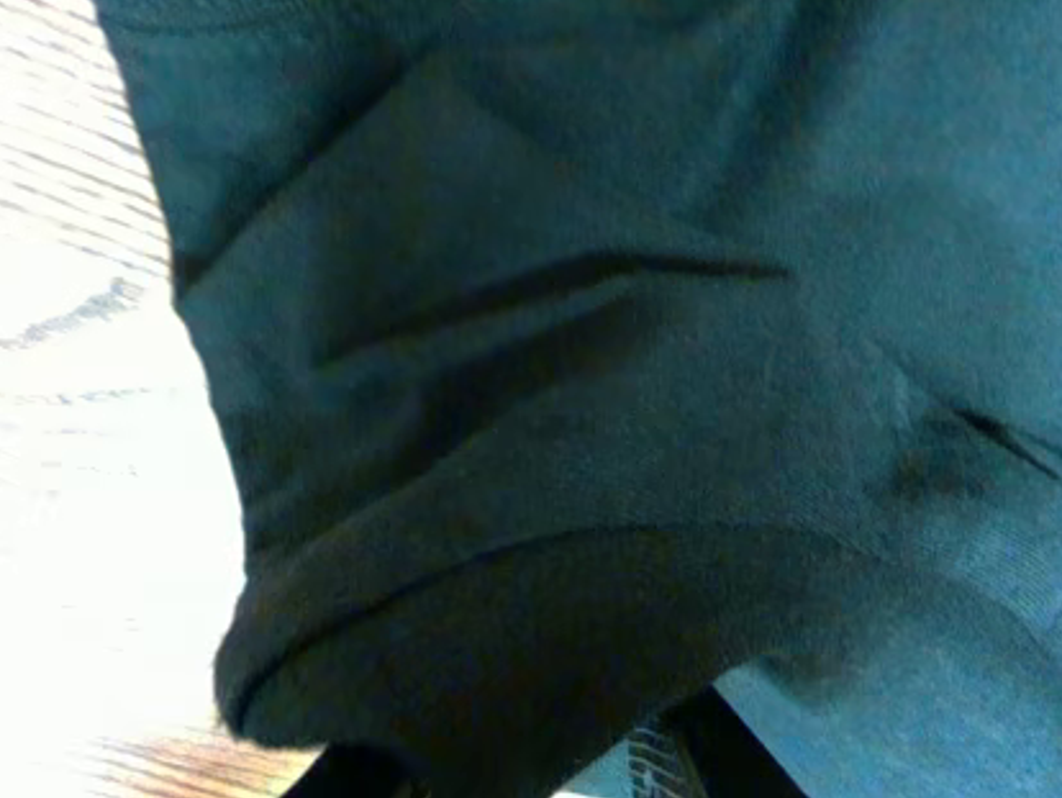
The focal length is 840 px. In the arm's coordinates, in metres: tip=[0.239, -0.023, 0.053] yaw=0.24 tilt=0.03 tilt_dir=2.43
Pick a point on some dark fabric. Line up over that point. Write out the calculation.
Dark fabric: pixel (773, 257)
Going straight down, the gripper lands at: (559, 429)
Error right in the image ≈ 0.034 m
Error up in the image ≈ 0.034 m
Image right, in the arm's axes = (cos(yaw), sin(yaw)) = (cos(0.24), sin(0.24)) = (0.971, 0.238)
Image up, in the arm's axes = (-sin(yaw), cos(yaw)) = (-0.238, 0.971)
Move = error right × image right + error up × image up = 0.034 × (0.971, 0.238) + 0.034 × (-0.238, 0.971) = (0.025, 0.041) m
Target = tip + move = (0.239, -0.023) + (0.025, 0.041) = (0.264, 0.018) m
Distance to move = √(0.025² + 0.041²) = 0.048 m
Lined up to begin with (within 0.02 m)? 0.048 ≥ 0.02, so no
